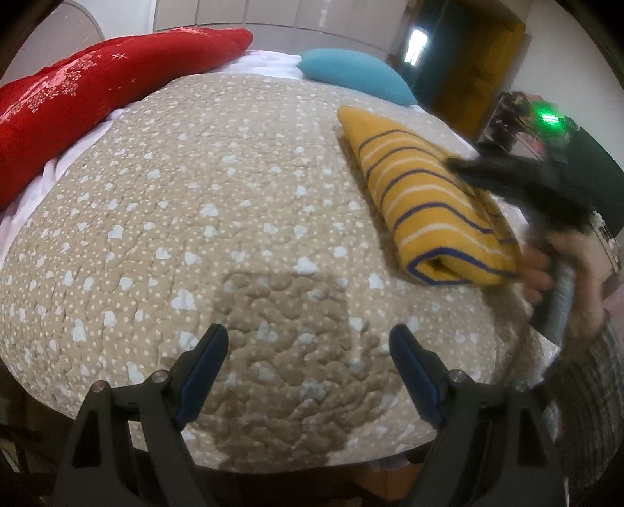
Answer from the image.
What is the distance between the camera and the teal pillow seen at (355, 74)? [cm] 60.0 cm
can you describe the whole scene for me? it's a bedroom seen from just above a bed, with two dark gripper jaws reaching in from the bottom. a red cushion, a blue pillow and a folded yellow striped cloth lie on the beige quilted cover. on the right a hand holds a blurry dark device with a green light near it, and there's a doorway in the back.
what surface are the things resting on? they're on a bed with a quilted, patterned cover.
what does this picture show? a bed with a red cushion, a blue pillow and a folded yellow striped cloth on it, with gripper jaws in front and a hand holding a dark device on the right.
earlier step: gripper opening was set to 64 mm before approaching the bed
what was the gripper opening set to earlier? it was set to 64 mm.
